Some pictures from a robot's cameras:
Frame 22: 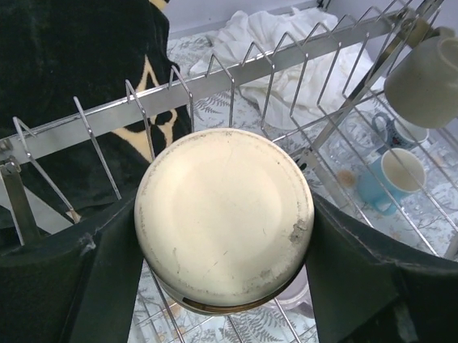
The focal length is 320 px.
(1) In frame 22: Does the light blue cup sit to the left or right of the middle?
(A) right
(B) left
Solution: (A) right
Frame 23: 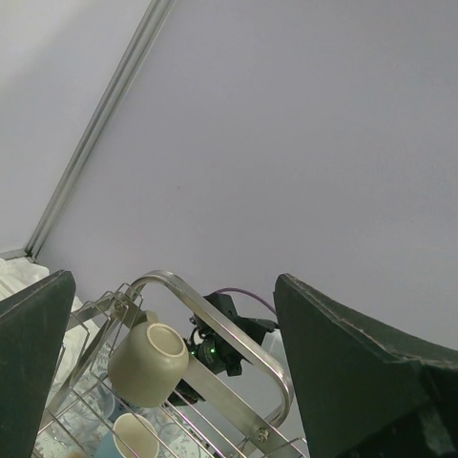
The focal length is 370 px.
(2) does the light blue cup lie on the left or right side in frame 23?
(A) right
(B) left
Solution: (B) left
